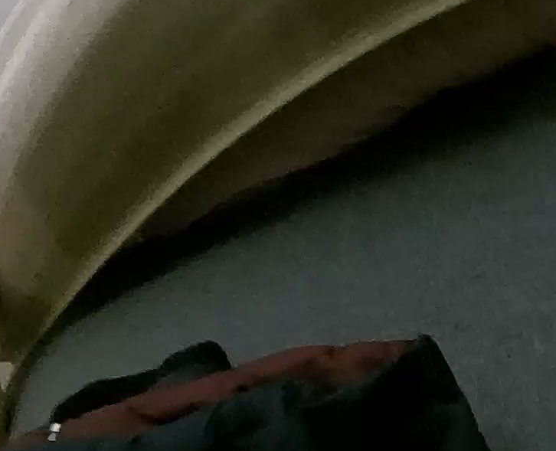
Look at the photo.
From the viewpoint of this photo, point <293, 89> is 34cm away.
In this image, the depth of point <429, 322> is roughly 22cm.
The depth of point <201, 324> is 36cm.
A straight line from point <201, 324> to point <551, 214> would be 26cm long.
